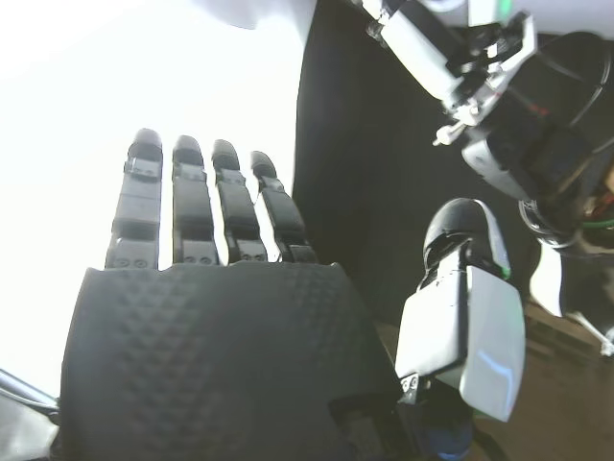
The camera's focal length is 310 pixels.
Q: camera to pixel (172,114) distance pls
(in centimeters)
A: Roughly 42.5 centimeters.
